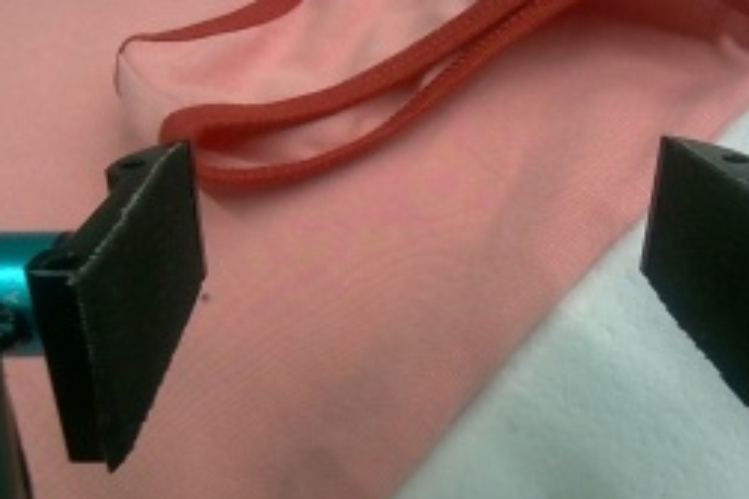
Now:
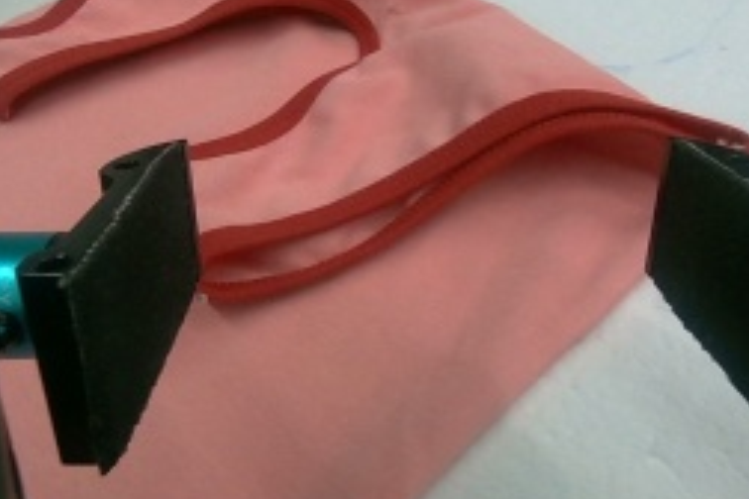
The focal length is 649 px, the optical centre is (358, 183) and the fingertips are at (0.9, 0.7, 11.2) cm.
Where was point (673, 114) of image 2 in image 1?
out of view
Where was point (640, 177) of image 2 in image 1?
[687, 42]
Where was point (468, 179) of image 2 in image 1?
[492, 49]
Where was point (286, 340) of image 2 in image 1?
[296, 234]
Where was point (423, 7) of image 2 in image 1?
out of view
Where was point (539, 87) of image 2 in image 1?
out of view
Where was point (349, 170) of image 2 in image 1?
[354, 50]
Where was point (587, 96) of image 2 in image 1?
out of view
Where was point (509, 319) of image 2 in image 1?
[551, 204]
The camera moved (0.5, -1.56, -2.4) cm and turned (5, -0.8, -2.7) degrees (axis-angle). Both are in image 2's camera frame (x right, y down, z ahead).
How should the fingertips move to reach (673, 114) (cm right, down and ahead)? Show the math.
In image 1: out of view, so can't triangulate
Depth ≈ 17.7 cm
Right of the camera = (x - centre x) · depth / focal length = (673 - 358) · 17.7 / 649 = 8.6 cm
Down from the camera = (y - centre y) · depth / focal length = (114 - 183) · 17.7 / 649 = -1.9 cm
Offset = (right, down, depth) - fingertips = (8.6, -1.9, 17.7) - (0.9, 0.7, 11.2) = (7.7, -2.6, 6.5) cm
Between the fingers? no
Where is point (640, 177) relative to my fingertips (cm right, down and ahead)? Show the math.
In image 1: (687, 42)
Lens distortion: small
With the camera's turn undone = (687, 42) rotated by (-5, 0.8, 2.7) degrees = (699, 115)
Shift in y = 115 - 177 = -62 px
Pixels from centre = 115 - 183 = -68 px
Depth = (focal length · move down - pixels from centre · move ahead) / shift = (649 · (-1.56) - (-68) · (-2.4)) / (-62) = (-1012.44 - 163.2) / (-62) = -1175.64 / (-62) = 19.0 cm
Right of the camera = (x - centre x) · depth / focal length = (640 - 358) · 19.0 / 649 = 8.3 cm
Down from the camera = (y - centre y) · depth / focal length = (177 - 183) · 19.0 / 649 = -0.2 cm
Offset = (right, down, depth) - fingertips = (8.3, -0.2, 19.0) - (0.9, 0.7, 11.2) = (7.4, -0.9, 7.8) cm
Between the fingers? no
